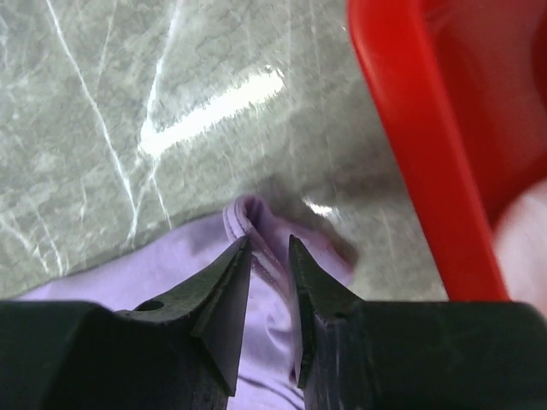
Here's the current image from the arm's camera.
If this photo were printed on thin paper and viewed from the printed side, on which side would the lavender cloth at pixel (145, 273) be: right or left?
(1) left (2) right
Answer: 1
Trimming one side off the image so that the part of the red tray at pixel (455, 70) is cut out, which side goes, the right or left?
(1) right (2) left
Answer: 1
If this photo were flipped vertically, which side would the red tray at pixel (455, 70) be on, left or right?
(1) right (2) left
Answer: 1
